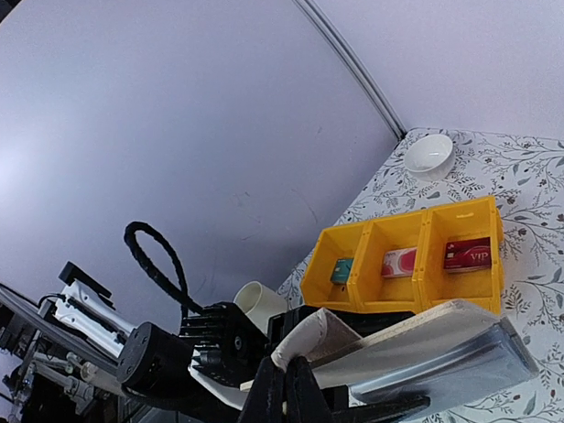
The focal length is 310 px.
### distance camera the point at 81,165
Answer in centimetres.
57.6 centimetres

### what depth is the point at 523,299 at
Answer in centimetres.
34.1 centimetres

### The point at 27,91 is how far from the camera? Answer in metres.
0.481 metres

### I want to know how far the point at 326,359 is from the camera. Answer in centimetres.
10.6 centimetres

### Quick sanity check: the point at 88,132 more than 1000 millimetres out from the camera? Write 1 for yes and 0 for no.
0

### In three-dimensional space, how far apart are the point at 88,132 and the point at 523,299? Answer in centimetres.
84.7 centimetres

